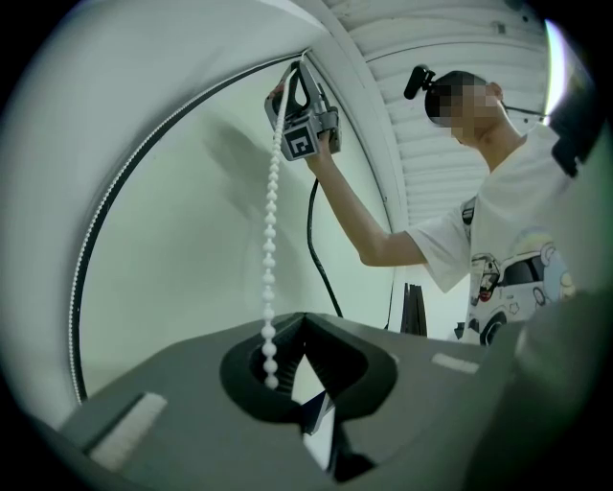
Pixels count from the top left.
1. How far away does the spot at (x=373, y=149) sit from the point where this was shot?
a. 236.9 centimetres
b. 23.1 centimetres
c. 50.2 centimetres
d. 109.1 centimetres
d
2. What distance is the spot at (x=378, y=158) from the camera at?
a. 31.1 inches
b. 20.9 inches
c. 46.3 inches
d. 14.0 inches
c
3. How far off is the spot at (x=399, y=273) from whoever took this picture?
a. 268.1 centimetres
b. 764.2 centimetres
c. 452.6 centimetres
a
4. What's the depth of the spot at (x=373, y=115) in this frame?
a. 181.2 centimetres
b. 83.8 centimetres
b
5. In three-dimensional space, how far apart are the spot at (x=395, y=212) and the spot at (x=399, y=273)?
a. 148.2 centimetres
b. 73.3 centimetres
a
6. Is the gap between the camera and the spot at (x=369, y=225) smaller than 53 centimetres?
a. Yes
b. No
a
